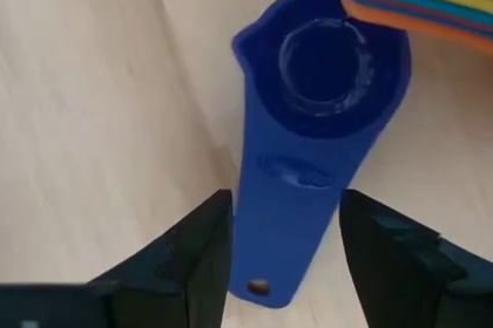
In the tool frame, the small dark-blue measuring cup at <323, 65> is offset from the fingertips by 1.2 cm right, 3.4 cm up and 3.2 cm forward.
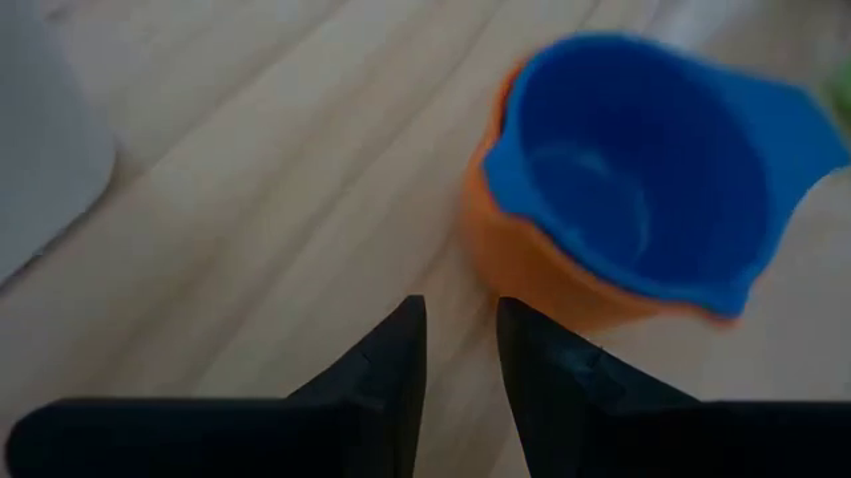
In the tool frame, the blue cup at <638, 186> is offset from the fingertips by 6.2 cm right, 2.3 cm up and 4.9 cm forward.
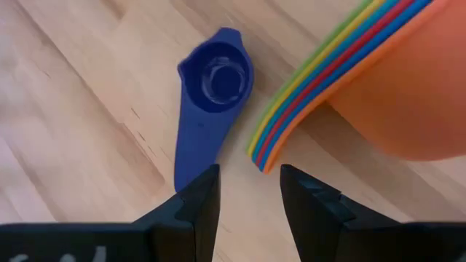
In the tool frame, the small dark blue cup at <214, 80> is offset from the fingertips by 2.4 cm left, 2.9 cm up and 9.0 cm forward.
